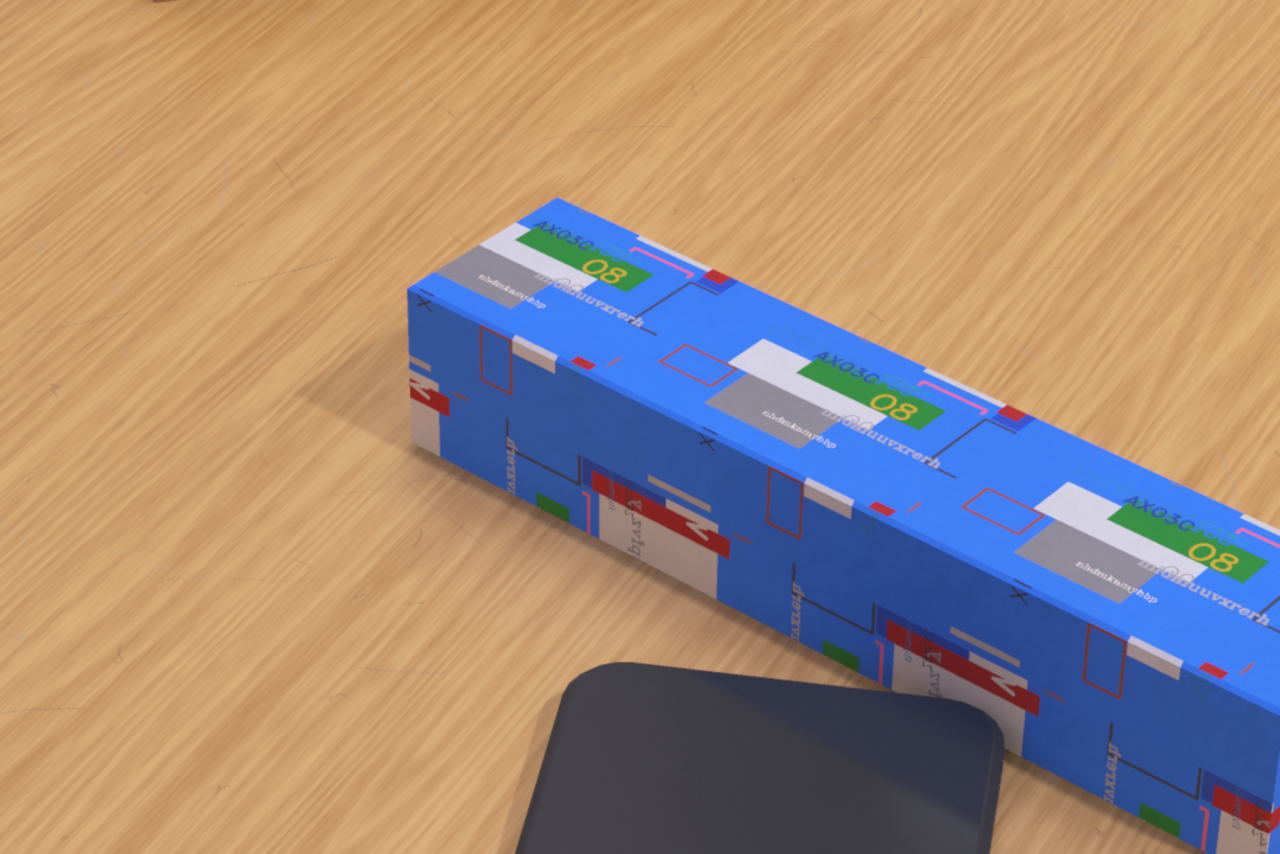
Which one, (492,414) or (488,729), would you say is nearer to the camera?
(488,729)

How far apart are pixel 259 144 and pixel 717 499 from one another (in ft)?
0.606

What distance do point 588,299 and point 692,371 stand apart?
3.0cm

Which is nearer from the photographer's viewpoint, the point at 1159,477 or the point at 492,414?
the point at 1159,477

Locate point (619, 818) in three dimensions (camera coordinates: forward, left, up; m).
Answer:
(0.656, 0.003, -0.064)

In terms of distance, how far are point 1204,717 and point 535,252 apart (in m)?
0.168

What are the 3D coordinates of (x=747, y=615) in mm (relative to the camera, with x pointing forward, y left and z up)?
(713, -19, -34)

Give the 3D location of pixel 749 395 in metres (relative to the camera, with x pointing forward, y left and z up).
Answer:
(0.707, -0.019, 0.006)

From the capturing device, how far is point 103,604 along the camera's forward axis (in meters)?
0.715

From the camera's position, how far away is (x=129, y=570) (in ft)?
2.373

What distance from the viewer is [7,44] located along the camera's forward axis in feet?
2.884

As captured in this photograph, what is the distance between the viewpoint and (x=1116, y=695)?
65.9 cm

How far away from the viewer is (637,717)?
67.7 centimetres

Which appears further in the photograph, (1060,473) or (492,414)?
(492,414)

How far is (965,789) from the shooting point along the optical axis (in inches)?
26.09

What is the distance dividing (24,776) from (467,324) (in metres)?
0.119

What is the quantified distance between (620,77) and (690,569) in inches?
7.23

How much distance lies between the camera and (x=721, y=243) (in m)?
0.815

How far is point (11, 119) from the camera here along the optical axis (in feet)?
2.798

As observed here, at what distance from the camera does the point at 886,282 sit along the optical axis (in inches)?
31.65

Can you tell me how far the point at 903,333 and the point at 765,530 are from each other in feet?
0.333
